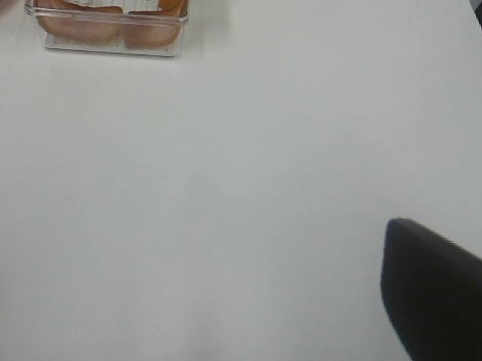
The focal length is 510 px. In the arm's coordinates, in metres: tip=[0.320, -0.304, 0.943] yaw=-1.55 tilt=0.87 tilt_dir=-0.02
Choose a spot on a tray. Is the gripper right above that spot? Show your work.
Tray: pixel (109, 18)
Spot straight below the gripper: (154, 355)
Error right in the image ≈ -0.043 m
Error up in the image ≈ 0.253 m
Image right, in the arm's axes = (cos(yaw), sin(yaw)) = (cos(-1.55), sin(-1.55)) = (0.021, -1.000)
Image up, in the arm's axes = (-sin(yaw), cos(yaw)) = (1.000, 0.021)
Move = error right × image right + error up × image up = -0.043 × (0.021, -1.000) + 0.253 × (1.000, 0.021) = (0.252, 0.048) m
Goal = tip + move = (0.320, -0.304) + (0.252, 0.048) = (0.572, -0.256) m
Distance to move = √(0.252² + 0.048²) = 0.257 m
Lined up (within 0.02 m)? 0.257 ≥ 0.02, so no
